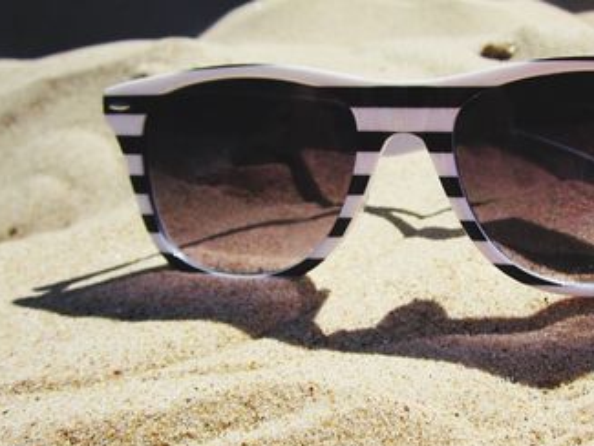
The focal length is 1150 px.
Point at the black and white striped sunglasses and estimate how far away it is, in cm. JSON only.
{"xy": [483, 139], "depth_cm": 24.7}
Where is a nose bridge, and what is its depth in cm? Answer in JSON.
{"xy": [406, 119], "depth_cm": 24.5}
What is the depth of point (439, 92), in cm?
24.1
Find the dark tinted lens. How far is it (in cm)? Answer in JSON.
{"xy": [587, 172], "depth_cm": 25.0}
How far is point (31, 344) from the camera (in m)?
0.248
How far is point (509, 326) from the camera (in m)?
0.243
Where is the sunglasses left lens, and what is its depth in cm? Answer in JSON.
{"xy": [249, 172], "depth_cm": 26.8}
